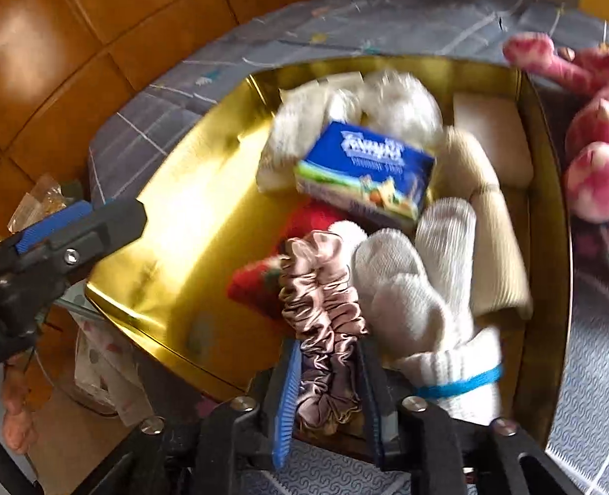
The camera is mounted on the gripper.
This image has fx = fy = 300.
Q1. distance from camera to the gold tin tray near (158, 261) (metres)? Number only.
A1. 0.239

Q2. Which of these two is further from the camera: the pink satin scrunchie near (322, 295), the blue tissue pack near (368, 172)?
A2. blue tissue pack

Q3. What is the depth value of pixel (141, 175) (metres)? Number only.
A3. 0.342

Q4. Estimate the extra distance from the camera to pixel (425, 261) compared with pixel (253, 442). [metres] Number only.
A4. 0.061

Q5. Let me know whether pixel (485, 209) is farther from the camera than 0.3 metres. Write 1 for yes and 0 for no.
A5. 0

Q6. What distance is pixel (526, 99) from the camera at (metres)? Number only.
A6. 0.165

